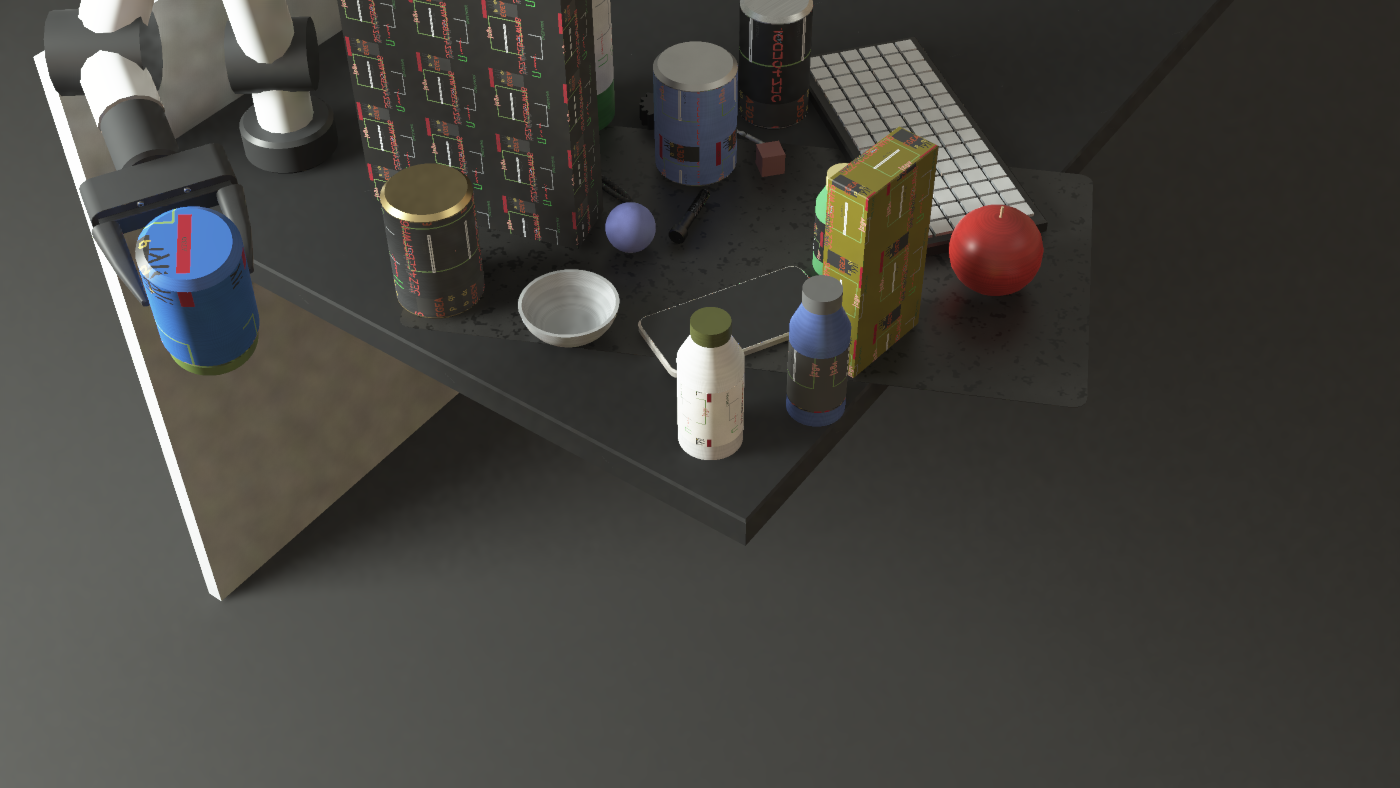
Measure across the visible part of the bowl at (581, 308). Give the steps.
Physical size ≈ 8.1 cm
Opposite edges: (518, 308), (617, 308)
Size in the image = 617 - 518 = 99 px
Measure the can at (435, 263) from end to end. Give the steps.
Physical size ≈ 12.6 cm
Opposite edges: (423, 164), (442, 317)
Size in the image = √((442 - 423)² + (317 - 164)²) = 154 px
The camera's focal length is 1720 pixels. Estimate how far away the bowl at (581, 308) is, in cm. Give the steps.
Distance = focal length · physical size / size in the image = 1720 · 8.1 / 99 = 140.7 cm
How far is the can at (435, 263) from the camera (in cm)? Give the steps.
Distance = focal length · physical size / size in the image = 1720 · 12.6 / 154 = 140.7 cm
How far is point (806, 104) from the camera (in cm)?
161.2
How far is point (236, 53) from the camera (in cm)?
149.1
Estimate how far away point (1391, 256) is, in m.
2.412
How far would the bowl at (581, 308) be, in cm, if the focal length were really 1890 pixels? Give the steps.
Distance = focal length · physical size / size in the image = 1890 · 8.1 / 99 = 154.6 cm
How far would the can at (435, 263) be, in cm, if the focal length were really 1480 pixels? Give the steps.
Distance = focal length · physical size / size in the image = 1480 · 12.6 / 154 = 121.1 cm
